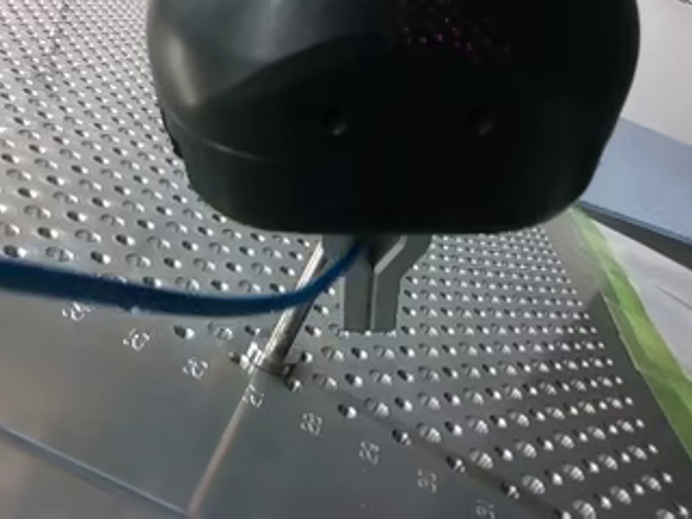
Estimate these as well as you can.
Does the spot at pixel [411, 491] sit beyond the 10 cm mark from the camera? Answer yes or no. yes
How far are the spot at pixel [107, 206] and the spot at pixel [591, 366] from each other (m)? Just about 0.255 m.
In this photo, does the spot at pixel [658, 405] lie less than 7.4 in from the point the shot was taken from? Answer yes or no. no
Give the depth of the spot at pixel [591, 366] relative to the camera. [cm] The spot at pixel [591, 366] sits about 35.2 cm away.
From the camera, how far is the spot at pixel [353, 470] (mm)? Depth: 192 mm.
